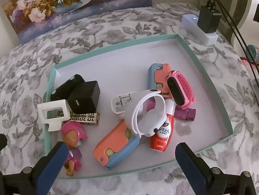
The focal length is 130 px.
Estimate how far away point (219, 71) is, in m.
0.216
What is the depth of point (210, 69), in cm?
22.1
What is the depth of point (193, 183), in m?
0.067
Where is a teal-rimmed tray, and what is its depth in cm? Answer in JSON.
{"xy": [214, 90], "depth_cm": 17.4}
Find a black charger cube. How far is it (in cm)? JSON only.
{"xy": [84, 96], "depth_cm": 18.7}
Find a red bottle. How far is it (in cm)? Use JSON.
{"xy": [161, 135], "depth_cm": 16.4}
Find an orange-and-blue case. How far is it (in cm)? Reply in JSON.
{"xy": [115, 149], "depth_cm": 16.9}
